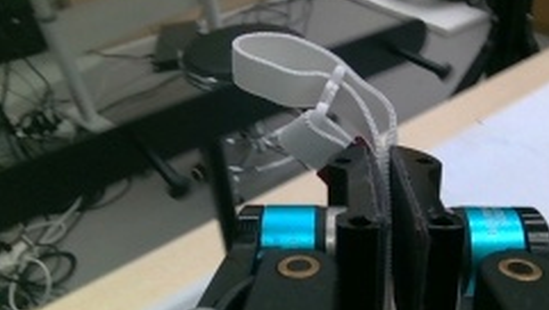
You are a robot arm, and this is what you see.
So which is further, point 83,3 or point 60,263?
(1) point 60,263
(2) point 83,3
Answer: 2
At what distance from the camera does point 121,3 appear?
(1) 1.17 m
(2) 1.79 m
Answer: 2
how about point 135,14, is it farther than 0.88 m from the camera
(1) No
(2) Yes
Answer: 2
What depth does the camera see point 543,92 at?
(1) 0.53 m
(2) 0.14 m
(3) 0.27 m
Answer: 1
